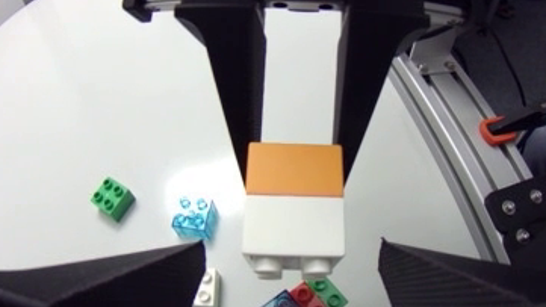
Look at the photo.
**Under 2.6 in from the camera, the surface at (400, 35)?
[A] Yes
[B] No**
B

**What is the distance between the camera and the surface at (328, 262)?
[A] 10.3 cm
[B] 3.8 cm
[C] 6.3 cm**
A

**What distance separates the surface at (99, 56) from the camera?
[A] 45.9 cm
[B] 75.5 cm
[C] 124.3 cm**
A

